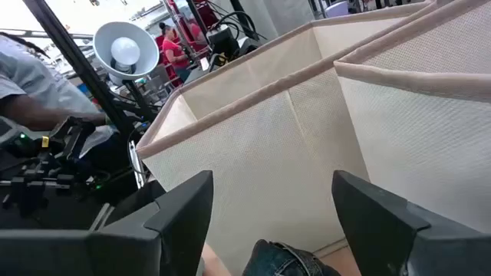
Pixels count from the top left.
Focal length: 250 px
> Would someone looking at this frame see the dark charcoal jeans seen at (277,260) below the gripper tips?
yes
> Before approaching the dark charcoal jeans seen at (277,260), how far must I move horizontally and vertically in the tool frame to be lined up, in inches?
right 0.7 inches, down 5.3 inches
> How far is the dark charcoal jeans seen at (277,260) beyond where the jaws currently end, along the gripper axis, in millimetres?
85 millimetres
